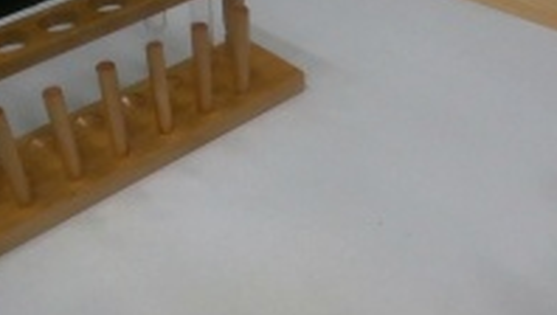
<question>Let me know the depth of the spot at (265,153). Use cm.</question>
<answer>36.7 cm</answer>
<question>Compute the norm of the vector from the wooden rack seen at (85,105) to the spot at (195,167). Use cm. If something is missing from the image, reply "unknown".</question>
<answer>10.2 cm</answer>
<question>If you measured straight from the spot at (510,282) to the spot at (94,21) with a ruler, what would you get (cm)?</question>
<answer>24.4 cm</answer>
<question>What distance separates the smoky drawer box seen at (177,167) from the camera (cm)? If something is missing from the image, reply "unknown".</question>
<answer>unknown</answer>
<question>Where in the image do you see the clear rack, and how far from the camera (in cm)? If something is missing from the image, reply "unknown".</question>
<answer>unknown</answer>
